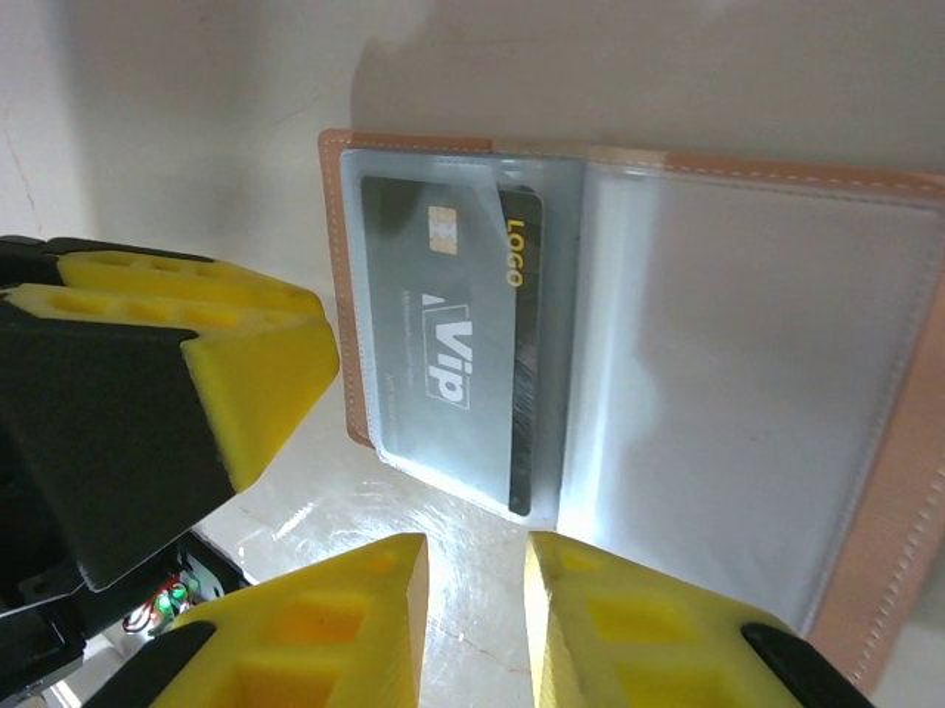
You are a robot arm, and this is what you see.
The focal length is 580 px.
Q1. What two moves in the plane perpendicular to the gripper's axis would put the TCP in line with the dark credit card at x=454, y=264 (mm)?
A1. 6mm left; 29mm up

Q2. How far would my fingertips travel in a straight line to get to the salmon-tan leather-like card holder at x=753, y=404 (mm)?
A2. 60mm

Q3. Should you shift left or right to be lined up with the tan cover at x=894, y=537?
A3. right

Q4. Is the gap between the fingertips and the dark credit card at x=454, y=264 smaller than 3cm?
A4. no

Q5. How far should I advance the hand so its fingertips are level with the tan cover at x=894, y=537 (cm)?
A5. 0.9cm

